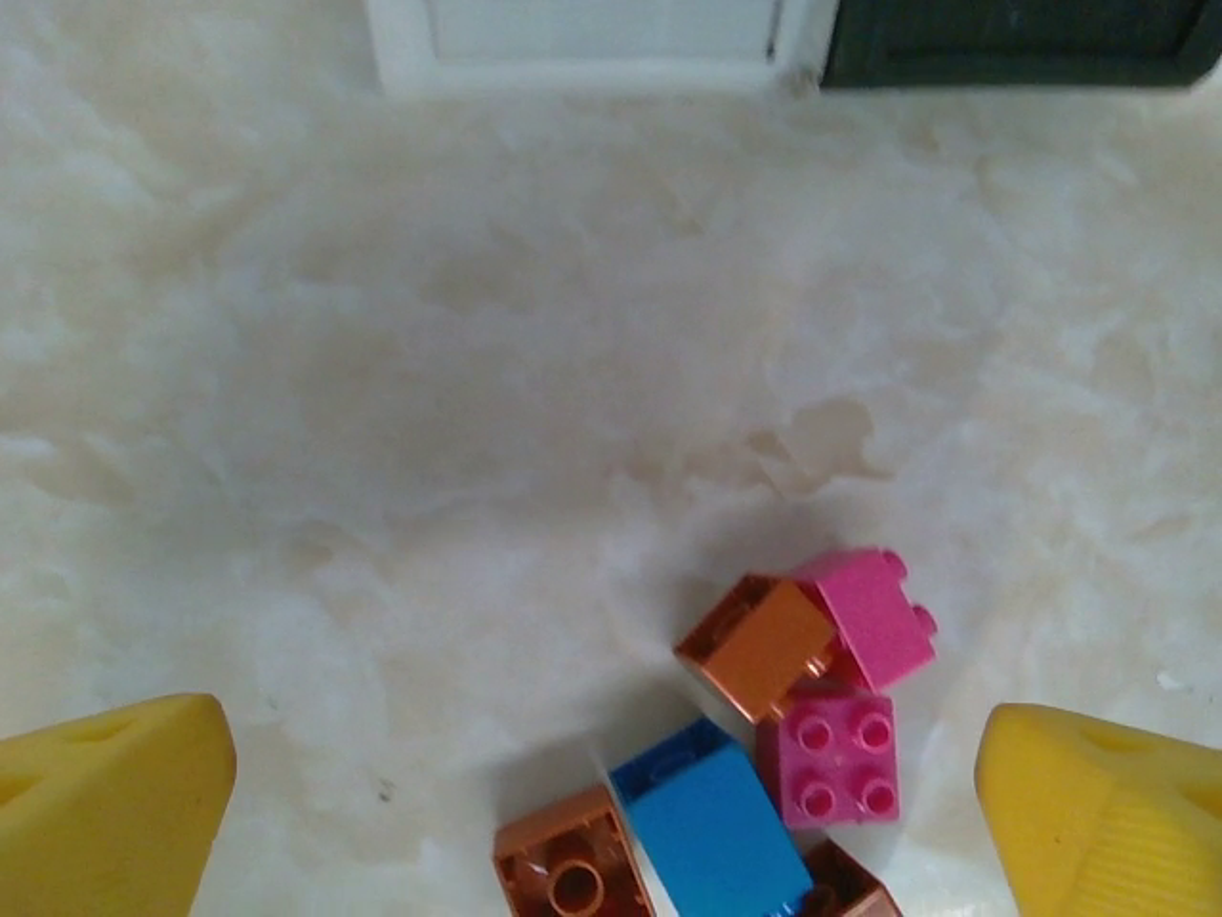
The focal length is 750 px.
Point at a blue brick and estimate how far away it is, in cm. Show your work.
Pixel: (701, 816)
Edge pixels: (654, 865), (770, 804)
Apparent size = sqrt((770 - 654)^2 + (865 - 804)^2) = 131 px
True size: about 3.1 cm
Depth = focal length * true size / apparent size = 750 * 3.1 / 131 = 17.7 cm
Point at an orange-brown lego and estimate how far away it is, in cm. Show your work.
Pixel: (766, 639)
Edge pixels: (720, 691), (809, 599)
Apparent size = sqrt((809 - 720)^2 + (691 - 599)^2) = 128 px
True size: about 3.1 cm
Depth = focal length * true size / apparent size = 750 * 3.1 / 128 = 18.2 cm
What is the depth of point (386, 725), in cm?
20.1
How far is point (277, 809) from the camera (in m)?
0.195
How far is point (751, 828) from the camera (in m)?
0.176
